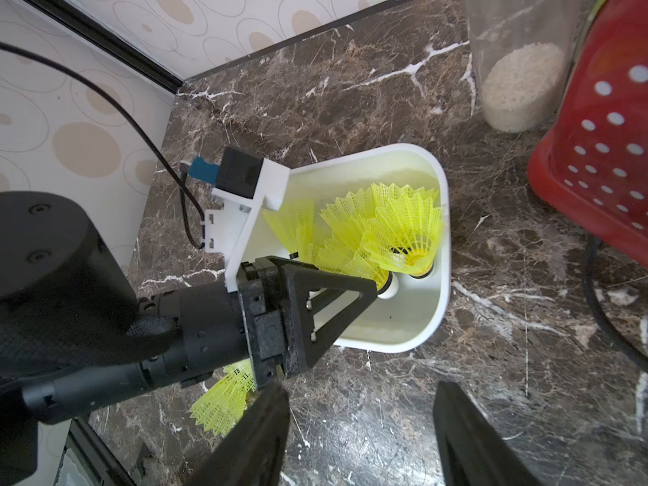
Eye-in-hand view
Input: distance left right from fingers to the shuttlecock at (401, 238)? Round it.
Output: 0.03 meters to the right, more or less.
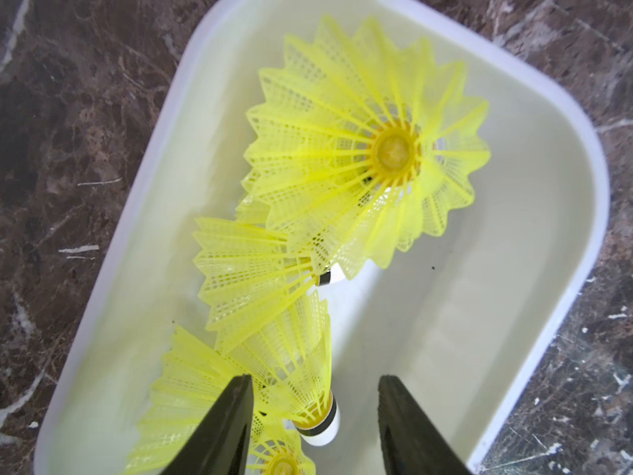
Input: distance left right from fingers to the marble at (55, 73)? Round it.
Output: 0.15 meters to the left, more or less.
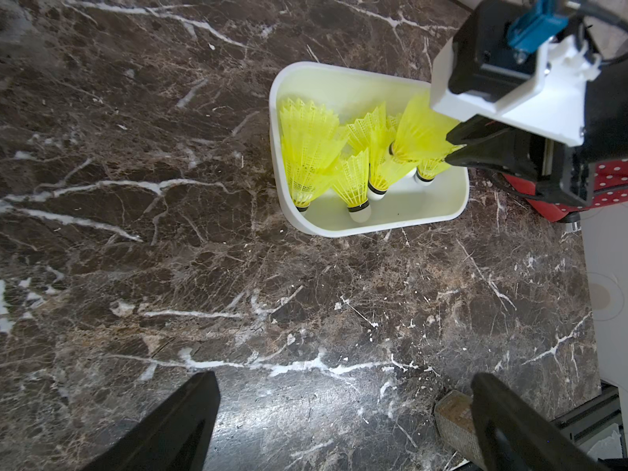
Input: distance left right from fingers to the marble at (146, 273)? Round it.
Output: 0.17 meters to the left, more or less.
